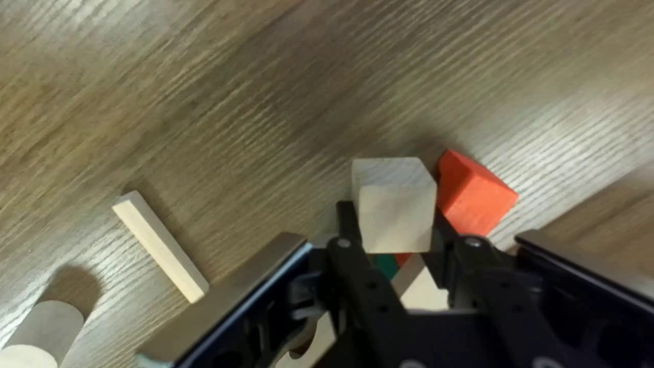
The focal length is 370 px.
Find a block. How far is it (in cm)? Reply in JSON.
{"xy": [394, 184], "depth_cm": 14.1}
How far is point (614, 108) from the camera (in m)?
0.192
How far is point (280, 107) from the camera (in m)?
0.174
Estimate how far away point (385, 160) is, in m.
0.164
